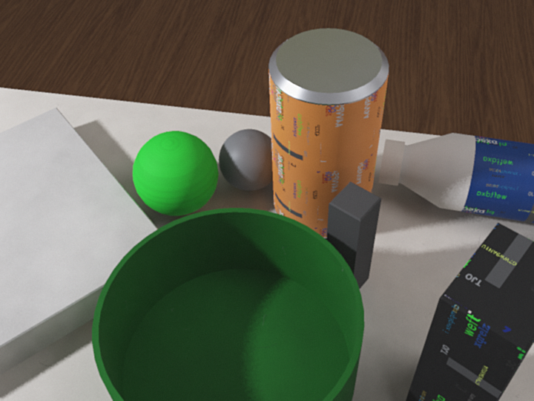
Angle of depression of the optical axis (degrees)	49°
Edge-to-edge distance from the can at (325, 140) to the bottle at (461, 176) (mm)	5 millimeters
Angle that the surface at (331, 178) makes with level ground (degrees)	90°
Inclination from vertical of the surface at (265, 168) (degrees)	20°
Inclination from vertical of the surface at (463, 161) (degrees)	62°
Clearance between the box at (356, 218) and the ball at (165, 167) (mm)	91 millimeters
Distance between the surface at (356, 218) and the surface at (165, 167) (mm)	131 millimeters
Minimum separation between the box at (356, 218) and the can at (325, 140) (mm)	18 millimeters
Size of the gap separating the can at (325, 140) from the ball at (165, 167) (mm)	37 millimeters
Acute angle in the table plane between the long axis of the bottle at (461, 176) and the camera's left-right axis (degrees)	14°
